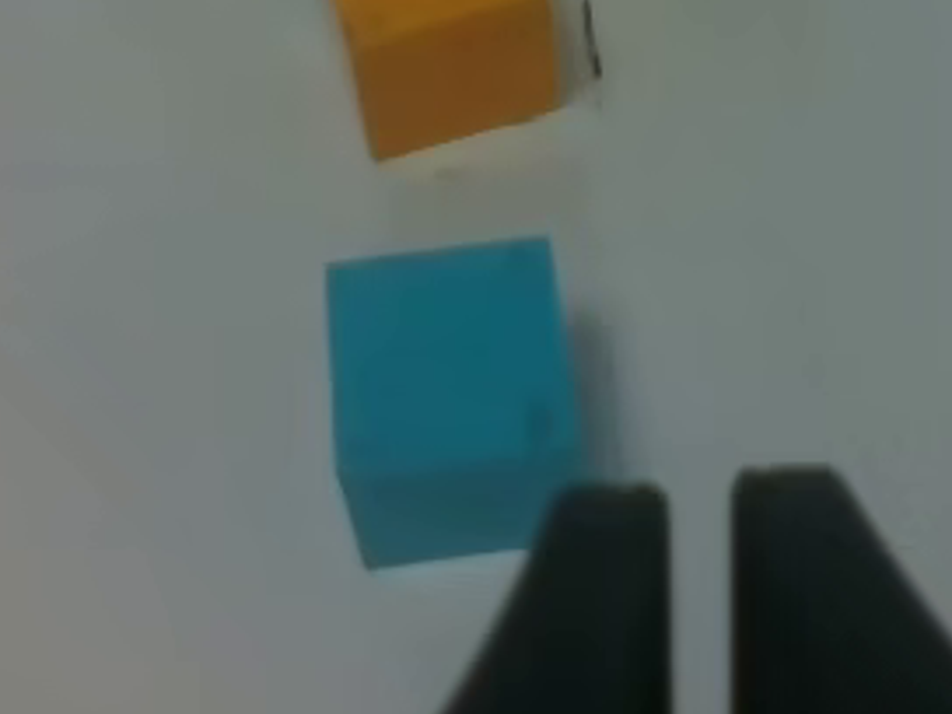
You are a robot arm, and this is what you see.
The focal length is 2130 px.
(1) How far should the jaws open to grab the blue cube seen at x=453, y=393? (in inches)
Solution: Approximately 1.6 in.
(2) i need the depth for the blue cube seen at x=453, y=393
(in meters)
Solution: The blue cube seen at x=453, y=393 sits about 0.352 m away.
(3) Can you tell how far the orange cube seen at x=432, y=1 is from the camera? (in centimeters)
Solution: Its depth is about 39.9 cm.
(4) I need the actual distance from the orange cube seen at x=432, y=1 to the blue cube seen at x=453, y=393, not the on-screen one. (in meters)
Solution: The distance is about 0.081 m.
